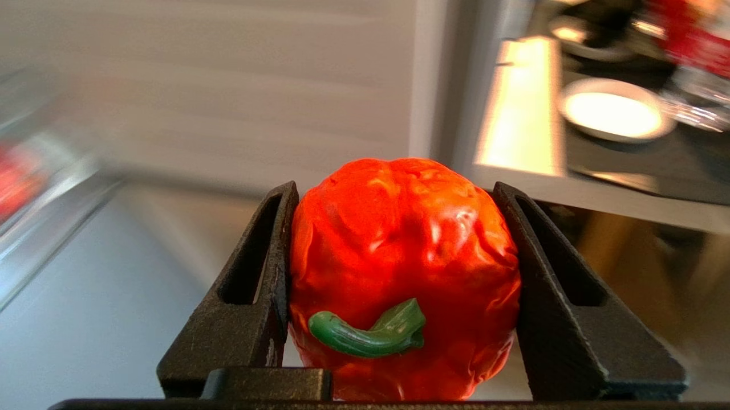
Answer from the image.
The picture puts point (145,377) at a depth of 29.7 inches.
